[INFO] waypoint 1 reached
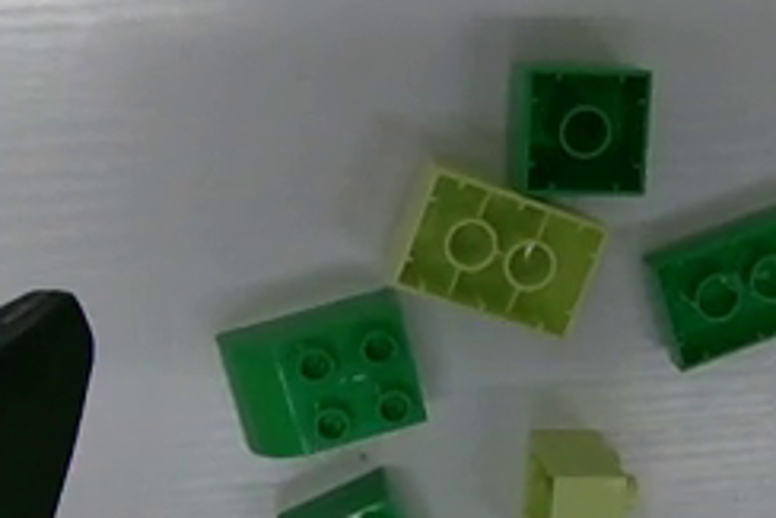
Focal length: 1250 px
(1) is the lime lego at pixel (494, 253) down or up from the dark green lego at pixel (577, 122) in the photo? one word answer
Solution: down
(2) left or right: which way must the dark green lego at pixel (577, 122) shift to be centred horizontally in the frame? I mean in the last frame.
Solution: left
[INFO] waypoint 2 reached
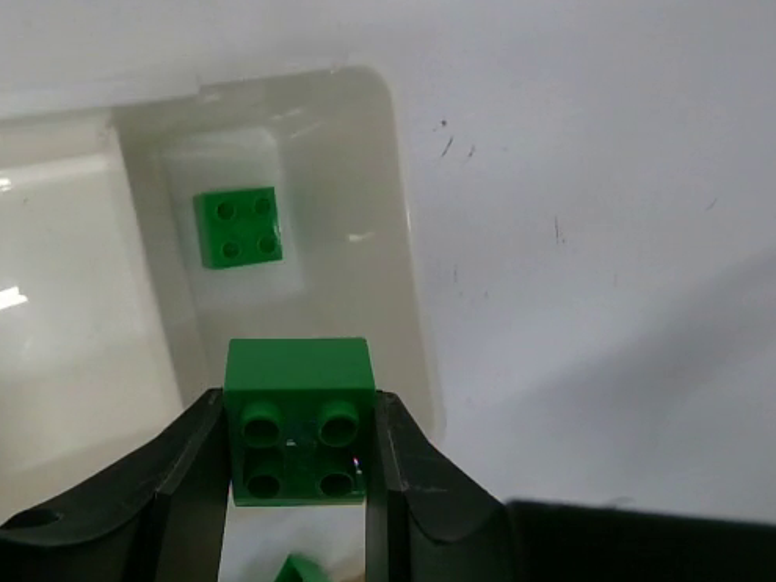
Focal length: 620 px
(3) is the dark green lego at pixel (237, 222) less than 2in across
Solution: yes
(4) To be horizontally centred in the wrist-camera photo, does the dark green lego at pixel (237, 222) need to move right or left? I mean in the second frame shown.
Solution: right
